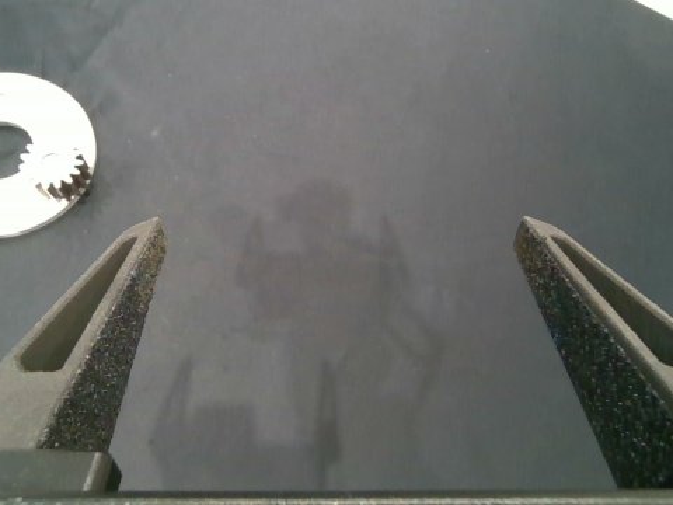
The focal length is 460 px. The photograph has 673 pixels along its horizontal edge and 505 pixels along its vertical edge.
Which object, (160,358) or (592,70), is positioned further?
(592,70)

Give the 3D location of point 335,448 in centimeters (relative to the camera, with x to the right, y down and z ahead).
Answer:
(-0.1, 14.2, 33.1)

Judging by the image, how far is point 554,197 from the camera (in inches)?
17.43

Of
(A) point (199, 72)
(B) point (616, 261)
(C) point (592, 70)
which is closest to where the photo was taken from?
(A) point (199, 72)

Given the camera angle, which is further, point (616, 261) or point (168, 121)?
point (616, 261)

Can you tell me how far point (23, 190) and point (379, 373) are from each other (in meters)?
0.30

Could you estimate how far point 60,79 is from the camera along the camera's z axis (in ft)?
1.19

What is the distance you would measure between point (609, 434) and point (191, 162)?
0.34 metres

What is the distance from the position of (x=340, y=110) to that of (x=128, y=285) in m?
0.35

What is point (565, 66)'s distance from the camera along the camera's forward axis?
49.6 centimetres

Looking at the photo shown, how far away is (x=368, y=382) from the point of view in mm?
350

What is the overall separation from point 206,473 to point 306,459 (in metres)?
0.07

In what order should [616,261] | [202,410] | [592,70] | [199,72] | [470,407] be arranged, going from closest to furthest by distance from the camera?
1. [202,410]
2. [470,407]
3. [199,72]
4. [616,261]
5. [592,70]

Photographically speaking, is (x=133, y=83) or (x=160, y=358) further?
(x=133, y=83)

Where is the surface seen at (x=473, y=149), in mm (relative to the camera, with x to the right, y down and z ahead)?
(126, -96, 437)

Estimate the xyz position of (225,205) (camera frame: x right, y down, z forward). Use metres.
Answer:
(-0.091, -0.038, 0.364)

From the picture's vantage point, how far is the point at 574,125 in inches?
18.69

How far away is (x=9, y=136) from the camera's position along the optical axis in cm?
33.7

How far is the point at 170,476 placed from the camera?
299 millimetres

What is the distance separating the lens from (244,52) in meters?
0.41

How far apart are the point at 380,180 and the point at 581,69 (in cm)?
27.1

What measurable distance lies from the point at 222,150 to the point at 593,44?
0.42m

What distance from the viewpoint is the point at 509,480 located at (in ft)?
1.16
